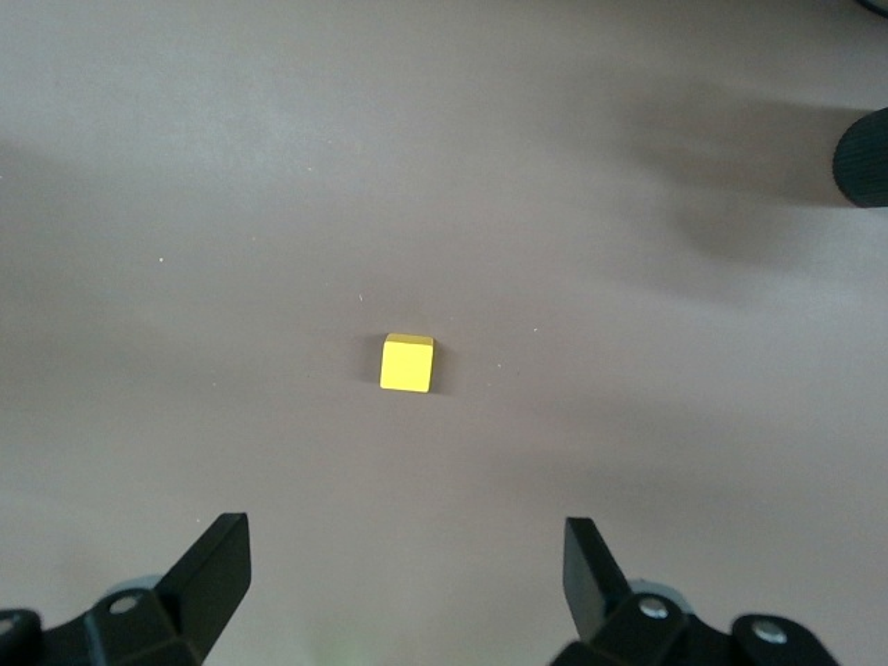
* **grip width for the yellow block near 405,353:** 5.1 centimetres
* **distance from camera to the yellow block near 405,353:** 55.2 centimetres
